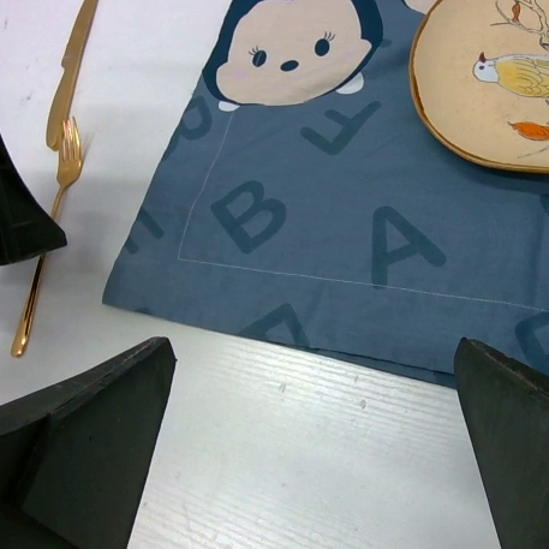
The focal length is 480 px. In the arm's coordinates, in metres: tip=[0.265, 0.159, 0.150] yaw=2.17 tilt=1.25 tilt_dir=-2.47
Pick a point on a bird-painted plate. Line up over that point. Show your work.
Bird-painted plate: pixel (548, 84)
Where the gripper would land: (372, 407)
Gap right in the picture ≈ 0.135 m
Gap up in the picture ≈ 0.210 m
Picture right, in the arm's axes = (cos(yaw), sin(yaw)) = (cos(2.17), sin(2.17)) = (-0.564, 0.826)
Picture up, in the arm's axes = (-sin(yaw), cos(yaw)) = (-0.826, -0.564)
Move = gap right * picture right + gap up * picture up = 0.135 * (-0.564, 0.826) + 0.210 * (-0.826, -0.564) = (-0.250, -0.007) m
Goal = tip + move = (0.265, 0.159) + (-0.250, -0.007) = (0.015, 0.152) m
Distance to move = sqrt((-0.250)^2 + (-0.007)^2) = 0.250 m
Already lined up (within 0.02 m)? 0.250 >= 0.02, so no
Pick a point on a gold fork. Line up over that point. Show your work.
Gold fork: pixel (70, 154)
Where the gripper would land: (372, 407)
Gap right in the picture ≈ -0.260 m
Gap up in the picture ≈ 0.230 m
Picture right, in the arm's axes = (cos(yaw), sin(yaw)) = (cos(2.17), sin(2.17)) = (-0.564, 0.826)
Picture up, in the arm's axes = (-sin(yaw), cos(yaw)) = (-0.826, -0.564)
Move = gap right * picture right + gap up * picture up = -0.260 * (-0.564, 0.826) + 0.230 * (-0.826, -0.564) = (-0.043, -0.344) m
Goal = tip + move = (0.265, 0.159) + (-0.043, -0.344) = (0.222, -0.185) m
Distance to move = sqrt((-0.043)^2 + (-0.344)^2) = 0.347 m
Already lined up (within 0.02 m)? 0.347 >= 0.02, so no
